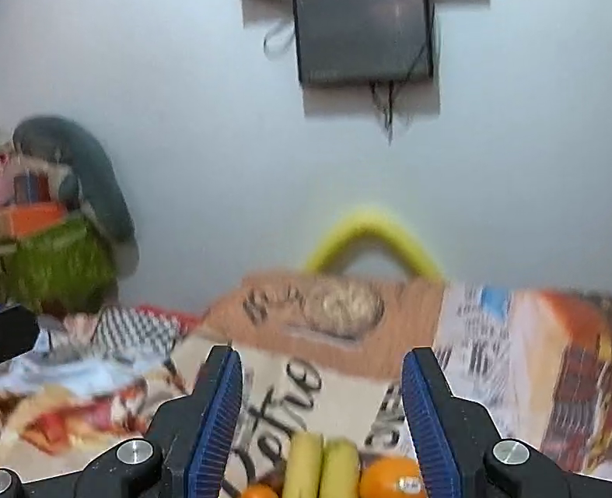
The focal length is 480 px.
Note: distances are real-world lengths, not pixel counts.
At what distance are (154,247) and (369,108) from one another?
0.94 m

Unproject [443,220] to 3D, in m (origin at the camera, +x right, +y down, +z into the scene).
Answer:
(0.422, -0.087, 1.436)

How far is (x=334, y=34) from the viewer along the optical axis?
1.27 meters

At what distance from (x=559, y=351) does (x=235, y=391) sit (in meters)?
0.59

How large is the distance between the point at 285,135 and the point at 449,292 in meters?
0.90

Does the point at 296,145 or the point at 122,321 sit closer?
the point at 122,321

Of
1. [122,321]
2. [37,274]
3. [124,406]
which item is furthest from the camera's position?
[37,274]

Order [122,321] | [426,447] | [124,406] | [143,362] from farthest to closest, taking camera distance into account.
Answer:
[122,321] → [143,362] → [124,406] → [426,447]

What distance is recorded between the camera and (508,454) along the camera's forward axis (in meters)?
0.07

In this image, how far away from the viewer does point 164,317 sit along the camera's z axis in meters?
1.06

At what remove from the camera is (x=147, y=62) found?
154.1cm

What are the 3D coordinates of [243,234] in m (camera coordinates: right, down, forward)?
(-0.216, -0.049, 1.641)

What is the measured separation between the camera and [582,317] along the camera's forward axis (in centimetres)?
62.7

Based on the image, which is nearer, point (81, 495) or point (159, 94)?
point (81, 495)

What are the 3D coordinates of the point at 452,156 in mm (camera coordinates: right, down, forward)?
(436, -276, 1366)

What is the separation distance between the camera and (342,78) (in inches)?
51.55

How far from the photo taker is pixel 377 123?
1.40 metres

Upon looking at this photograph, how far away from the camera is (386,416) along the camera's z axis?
1.775 feet

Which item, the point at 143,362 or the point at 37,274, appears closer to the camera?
the point at 143,362

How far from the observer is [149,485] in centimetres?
7.5

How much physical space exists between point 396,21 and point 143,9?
896 mm

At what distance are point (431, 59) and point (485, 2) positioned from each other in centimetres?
25.4

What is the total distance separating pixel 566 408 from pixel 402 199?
3.361 feet
